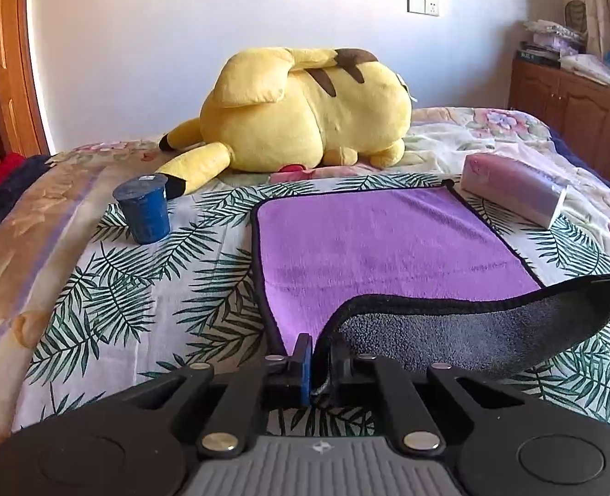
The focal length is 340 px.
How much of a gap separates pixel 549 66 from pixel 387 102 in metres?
1.383

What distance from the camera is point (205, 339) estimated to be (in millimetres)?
256

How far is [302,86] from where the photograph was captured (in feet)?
1.772

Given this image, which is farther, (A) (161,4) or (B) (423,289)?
(A) (161,4)

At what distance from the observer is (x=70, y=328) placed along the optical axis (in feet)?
0.861

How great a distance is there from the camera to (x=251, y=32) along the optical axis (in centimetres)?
127.5

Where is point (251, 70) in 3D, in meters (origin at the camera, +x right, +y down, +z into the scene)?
(-0.087, -0.279, 0.484)

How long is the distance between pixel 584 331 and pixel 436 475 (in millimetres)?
206

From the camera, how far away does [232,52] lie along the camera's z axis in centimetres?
131.4

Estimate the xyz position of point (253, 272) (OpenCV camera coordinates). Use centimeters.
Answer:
(-4.8, 2.2, 31.7)

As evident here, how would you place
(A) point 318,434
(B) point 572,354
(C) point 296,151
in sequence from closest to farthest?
(A) point 318,434 < (B) point 572,354 < (C) point 296,151

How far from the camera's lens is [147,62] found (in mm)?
1262

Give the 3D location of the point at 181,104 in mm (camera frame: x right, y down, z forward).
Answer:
(-573, -662, 1415)

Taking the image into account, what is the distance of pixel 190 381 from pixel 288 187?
0.414 m

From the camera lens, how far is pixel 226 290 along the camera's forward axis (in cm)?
30.5

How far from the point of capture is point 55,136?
1.347 m

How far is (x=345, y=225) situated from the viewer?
0.384m

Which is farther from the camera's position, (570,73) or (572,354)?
(570,73)

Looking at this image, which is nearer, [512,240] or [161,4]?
[512,240]

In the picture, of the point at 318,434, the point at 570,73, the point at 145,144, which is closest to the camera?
the point at 318,434

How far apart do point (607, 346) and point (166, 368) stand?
38.7cm

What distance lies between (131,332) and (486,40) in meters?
1.929

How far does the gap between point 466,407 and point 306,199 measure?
390 mm
